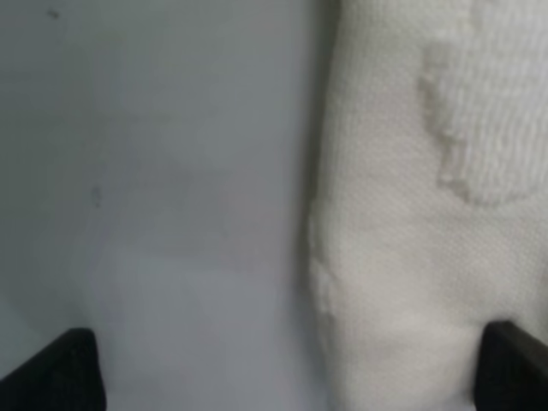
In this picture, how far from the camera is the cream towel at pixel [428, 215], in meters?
Around 0.094 meters.

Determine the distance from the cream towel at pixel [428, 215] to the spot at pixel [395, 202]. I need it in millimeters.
Around 7 millimeters.

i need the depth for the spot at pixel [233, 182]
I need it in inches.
Around 3.9 inches.

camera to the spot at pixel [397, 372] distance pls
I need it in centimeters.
Around 10.5 centimeters.

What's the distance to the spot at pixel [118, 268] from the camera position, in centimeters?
Around 11.0 centimeters.

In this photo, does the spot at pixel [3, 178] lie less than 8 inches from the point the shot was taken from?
Yes.

